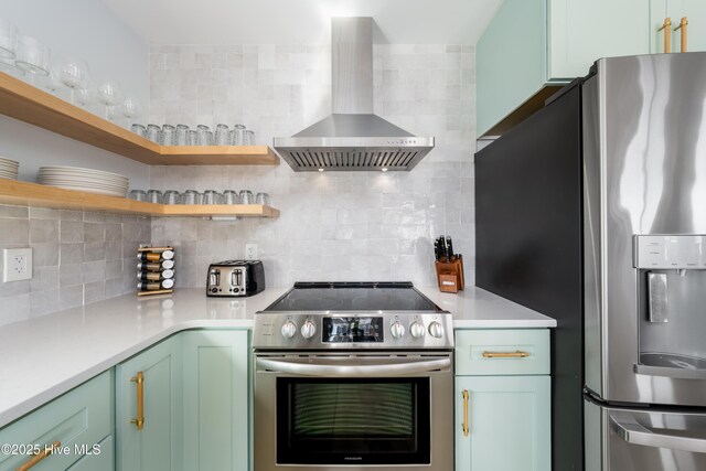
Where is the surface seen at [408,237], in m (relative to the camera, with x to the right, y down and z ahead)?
(0.35, 0.01, 2.11)

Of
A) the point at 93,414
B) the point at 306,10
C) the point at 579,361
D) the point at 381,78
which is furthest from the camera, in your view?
the point at 381,78

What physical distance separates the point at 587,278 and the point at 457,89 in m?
1.45

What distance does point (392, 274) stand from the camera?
212 cm

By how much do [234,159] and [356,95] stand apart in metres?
0.77

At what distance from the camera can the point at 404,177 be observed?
2107 millimetres

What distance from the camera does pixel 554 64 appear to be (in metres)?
1.31

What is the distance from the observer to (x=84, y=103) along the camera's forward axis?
4.49ft

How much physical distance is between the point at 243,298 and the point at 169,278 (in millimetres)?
483

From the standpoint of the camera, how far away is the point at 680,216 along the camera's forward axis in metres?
1.03

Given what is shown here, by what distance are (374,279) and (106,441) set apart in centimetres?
146

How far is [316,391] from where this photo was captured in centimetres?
137

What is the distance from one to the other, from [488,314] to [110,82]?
1927 mm

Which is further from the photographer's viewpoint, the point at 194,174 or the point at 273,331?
the point at 194,174

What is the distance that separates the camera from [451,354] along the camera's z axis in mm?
1336

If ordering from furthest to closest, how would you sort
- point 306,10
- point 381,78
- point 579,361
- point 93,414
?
point 381,78, point 306,10, point 579,361, point 93,414

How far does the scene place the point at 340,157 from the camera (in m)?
1.80

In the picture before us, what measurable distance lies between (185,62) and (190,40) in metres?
0.13

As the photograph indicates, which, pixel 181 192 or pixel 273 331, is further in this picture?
pixel 181 192

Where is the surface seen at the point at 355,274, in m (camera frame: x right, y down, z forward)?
(0.02, 0.24, 2.12)

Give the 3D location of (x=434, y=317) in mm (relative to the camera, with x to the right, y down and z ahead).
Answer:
(322, 324, 1343)

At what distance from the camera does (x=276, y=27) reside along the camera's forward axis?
193 cm

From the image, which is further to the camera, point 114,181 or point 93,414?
point 114,181
